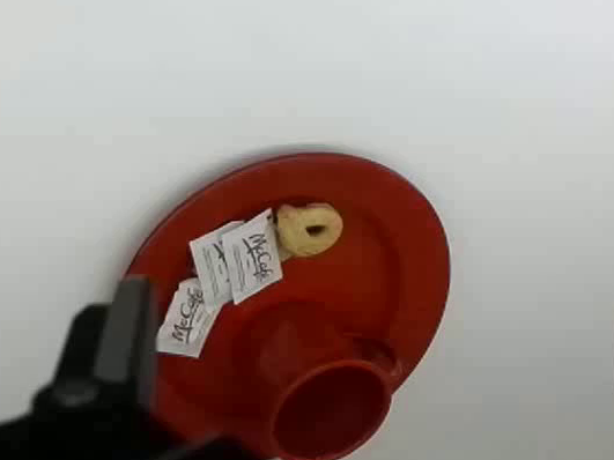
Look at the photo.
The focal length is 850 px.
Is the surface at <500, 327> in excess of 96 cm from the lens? Nope.
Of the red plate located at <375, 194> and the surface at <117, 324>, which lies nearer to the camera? The surface at <117, 324>.
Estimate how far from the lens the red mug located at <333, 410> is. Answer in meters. Approximately 0.605 m.
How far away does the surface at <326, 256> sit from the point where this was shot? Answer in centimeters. Approximately 61.0 cm.
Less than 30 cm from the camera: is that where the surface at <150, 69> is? Nope.
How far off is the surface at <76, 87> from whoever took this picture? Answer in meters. Approximately 0.490 m.
